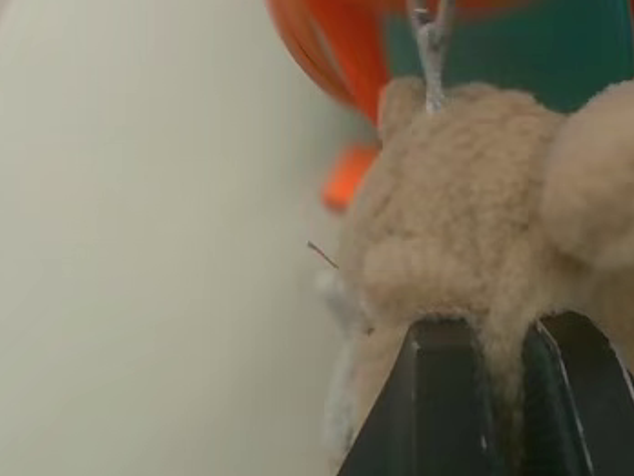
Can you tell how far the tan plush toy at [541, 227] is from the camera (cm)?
9.0 centimeters
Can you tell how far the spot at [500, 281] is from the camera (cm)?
9.0 centimeters
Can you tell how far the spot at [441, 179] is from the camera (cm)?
10.2 centimeters
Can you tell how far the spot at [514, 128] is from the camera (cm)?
10.3 centimeters
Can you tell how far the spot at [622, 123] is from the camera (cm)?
8.3 centimeters
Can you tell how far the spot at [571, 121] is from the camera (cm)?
9.1 centimeters
